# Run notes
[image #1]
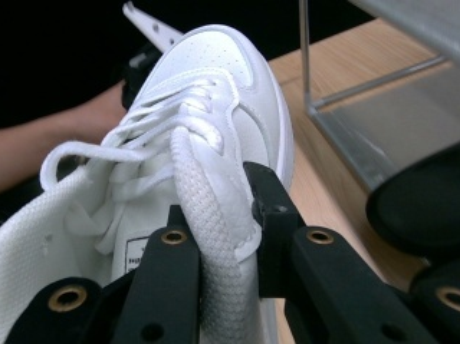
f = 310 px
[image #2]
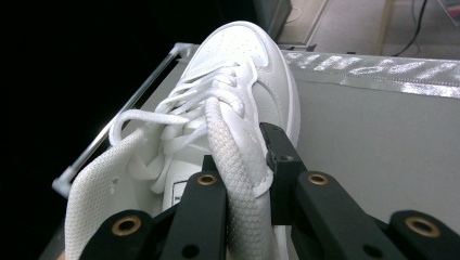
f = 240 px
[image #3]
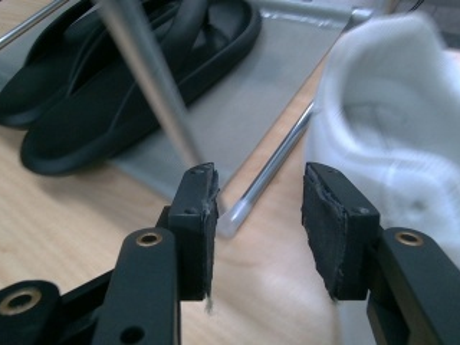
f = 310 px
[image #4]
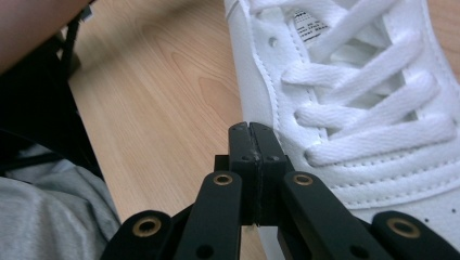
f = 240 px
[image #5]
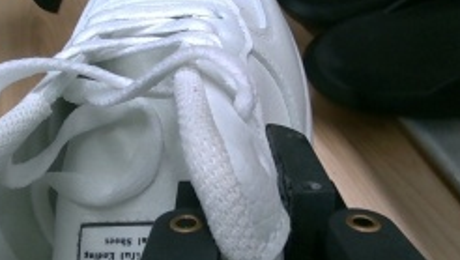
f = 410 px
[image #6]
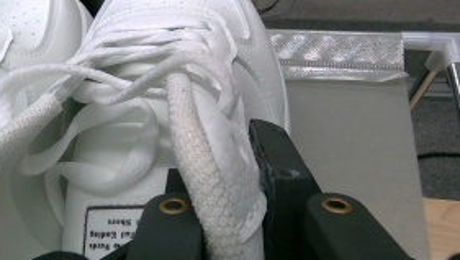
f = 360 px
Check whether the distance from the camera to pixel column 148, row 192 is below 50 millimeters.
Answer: No.
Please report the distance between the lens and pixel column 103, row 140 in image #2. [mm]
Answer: 316 millimeters.
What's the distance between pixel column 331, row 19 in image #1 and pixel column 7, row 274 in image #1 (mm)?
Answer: 864 millimeters.
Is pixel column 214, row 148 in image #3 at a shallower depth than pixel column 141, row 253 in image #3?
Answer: No.
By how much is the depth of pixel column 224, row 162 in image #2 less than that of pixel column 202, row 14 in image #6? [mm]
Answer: 66 millimeters.
